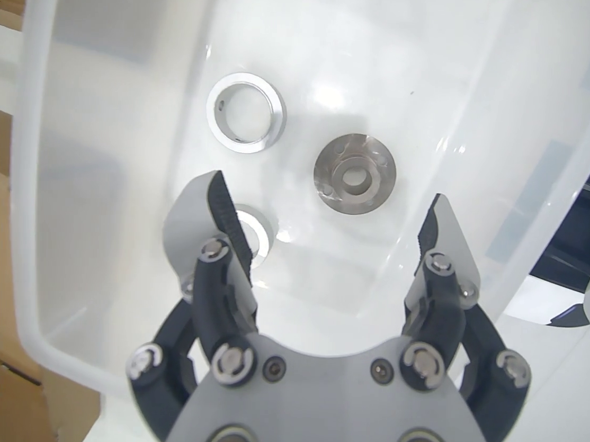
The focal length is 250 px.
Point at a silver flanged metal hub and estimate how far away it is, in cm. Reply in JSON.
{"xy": [354, 174], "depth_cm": 16.4}
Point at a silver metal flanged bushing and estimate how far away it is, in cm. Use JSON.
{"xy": [220, 95], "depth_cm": 16.3}
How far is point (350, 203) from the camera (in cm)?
17.0
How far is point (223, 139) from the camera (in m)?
0.17
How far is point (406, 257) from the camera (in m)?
0.20
